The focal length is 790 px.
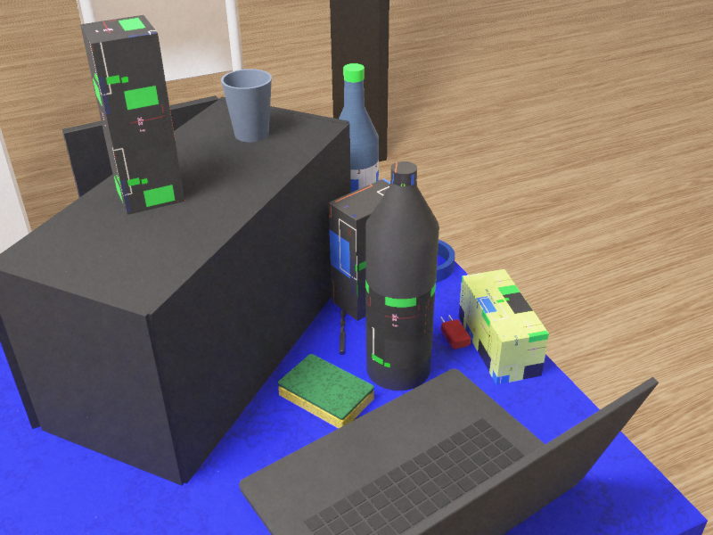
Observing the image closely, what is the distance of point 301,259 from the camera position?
3.510ft

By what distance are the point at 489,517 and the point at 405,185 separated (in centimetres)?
36.7

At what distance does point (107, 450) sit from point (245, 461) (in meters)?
0.167

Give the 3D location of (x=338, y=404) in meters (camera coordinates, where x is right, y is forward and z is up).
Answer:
(-0.023, 0.989, -0.172)

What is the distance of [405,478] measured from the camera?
91.1 cm

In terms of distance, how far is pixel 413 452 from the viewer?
94.2 cm

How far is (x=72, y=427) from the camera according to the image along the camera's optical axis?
0.953m

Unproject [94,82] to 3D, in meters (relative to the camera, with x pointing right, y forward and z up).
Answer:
(-0.291, 0.871, 0.205)

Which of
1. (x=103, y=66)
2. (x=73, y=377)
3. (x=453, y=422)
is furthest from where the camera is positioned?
(x=453, y=422)

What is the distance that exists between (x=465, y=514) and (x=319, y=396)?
36.0 centimetres

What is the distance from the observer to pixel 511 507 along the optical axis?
776 millimetres

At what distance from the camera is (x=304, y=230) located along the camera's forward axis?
105.6cm

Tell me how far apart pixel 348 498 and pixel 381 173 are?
6.957ft

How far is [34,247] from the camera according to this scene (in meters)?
0.867

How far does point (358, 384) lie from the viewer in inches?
40.04

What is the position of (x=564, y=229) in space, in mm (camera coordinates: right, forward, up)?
(688, 2600, 125)

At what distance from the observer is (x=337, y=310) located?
3.867 ft

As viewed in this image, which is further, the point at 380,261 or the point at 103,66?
the point at 380,261

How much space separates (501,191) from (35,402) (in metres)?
2.103

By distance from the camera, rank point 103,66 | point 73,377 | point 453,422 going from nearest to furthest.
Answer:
point 103,66
point 73,377
point 453,422

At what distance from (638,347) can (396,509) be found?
1.448 m
